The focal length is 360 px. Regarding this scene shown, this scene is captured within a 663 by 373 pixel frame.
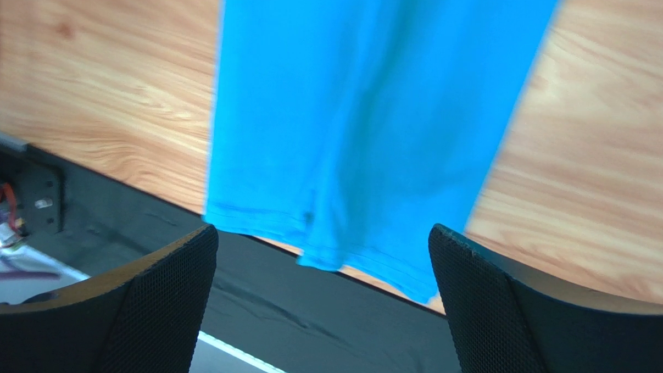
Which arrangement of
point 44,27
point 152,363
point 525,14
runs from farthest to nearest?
point 44,27 > point 525,14 > point 152,363

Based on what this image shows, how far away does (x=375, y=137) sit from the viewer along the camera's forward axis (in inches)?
9.51

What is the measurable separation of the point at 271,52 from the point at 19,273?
39.4cm

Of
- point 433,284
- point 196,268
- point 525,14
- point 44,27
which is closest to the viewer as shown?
point 196,268

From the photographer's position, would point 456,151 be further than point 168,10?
No

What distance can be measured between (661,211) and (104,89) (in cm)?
40.8

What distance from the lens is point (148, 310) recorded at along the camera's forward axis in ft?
0.303

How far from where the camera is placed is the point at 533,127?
8.41 inches

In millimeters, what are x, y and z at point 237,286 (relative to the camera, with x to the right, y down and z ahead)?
(-83, 88, 310)

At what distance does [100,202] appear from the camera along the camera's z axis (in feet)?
1.090

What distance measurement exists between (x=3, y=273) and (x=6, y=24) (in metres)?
0.277

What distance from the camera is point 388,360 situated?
28.5cm

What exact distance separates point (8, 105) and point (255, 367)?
345mm

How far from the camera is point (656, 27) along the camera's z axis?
18.5 cm

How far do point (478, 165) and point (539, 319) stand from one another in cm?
16.7

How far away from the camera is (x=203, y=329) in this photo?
332 millimetres

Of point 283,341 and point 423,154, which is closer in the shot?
point 423,154

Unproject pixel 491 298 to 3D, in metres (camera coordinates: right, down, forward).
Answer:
(0.044, 0.030, 0.096)

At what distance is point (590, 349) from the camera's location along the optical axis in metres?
0.060

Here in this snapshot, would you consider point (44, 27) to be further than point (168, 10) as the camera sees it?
Yes

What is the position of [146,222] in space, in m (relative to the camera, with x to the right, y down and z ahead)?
(-0.170, 0.033, 0.322)

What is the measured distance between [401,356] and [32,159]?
1.262ft

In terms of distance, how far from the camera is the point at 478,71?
213 millimetres
